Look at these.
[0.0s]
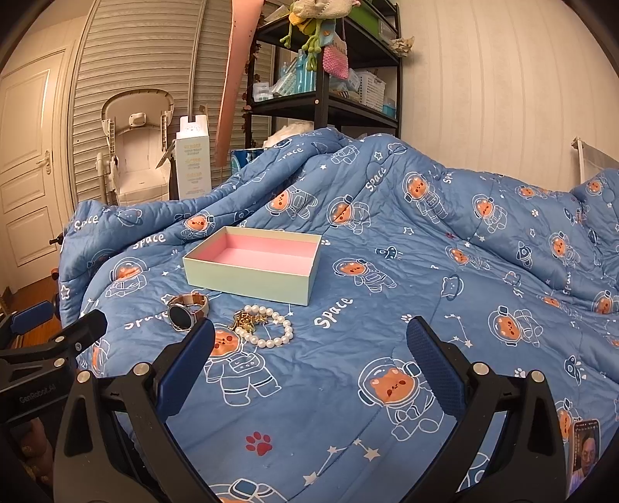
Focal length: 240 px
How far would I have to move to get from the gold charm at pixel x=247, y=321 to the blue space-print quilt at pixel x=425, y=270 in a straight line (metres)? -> about 0.334 metres
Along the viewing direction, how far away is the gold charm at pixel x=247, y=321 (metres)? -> about 0.280 metres
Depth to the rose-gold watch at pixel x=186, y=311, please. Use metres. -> about 0.256 metres
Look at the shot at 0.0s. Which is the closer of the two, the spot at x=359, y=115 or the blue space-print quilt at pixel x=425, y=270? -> the blue space-print quilt at pixel x=425, y=270
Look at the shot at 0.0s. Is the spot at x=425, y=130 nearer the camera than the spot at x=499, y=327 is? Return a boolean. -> false
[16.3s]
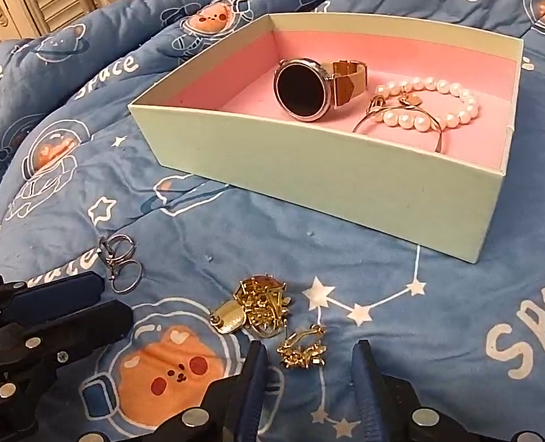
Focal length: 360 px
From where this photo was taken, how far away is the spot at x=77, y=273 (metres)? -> about 0.180 metres
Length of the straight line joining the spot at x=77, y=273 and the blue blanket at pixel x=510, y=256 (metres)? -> about 0.219 metres
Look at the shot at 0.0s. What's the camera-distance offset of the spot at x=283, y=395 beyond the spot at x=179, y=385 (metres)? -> about 0.125 metres
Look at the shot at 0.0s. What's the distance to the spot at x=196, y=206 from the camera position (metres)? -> about 0.509 metres
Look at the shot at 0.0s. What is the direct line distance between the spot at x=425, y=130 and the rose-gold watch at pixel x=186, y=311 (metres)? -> about 1.510 metres
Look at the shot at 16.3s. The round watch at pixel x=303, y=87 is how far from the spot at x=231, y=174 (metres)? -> about 0.072 metres
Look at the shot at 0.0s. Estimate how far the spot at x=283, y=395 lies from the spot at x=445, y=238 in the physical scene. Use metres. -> about 0.504 metres
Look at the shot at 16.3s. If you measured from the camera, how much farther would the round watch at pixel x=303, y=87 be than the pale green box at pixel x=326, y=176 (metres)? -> about 0.062 metres
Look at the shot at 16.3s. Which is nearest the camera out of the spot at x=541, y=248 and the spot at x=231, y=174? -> the spot at x=541, y=248
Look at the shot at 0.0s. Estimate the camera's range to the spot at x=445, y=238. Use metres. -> about 0.511 metres
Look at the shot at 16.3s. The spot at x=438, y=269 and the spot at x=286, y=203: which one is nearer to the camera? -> the spot at x=438, y=269
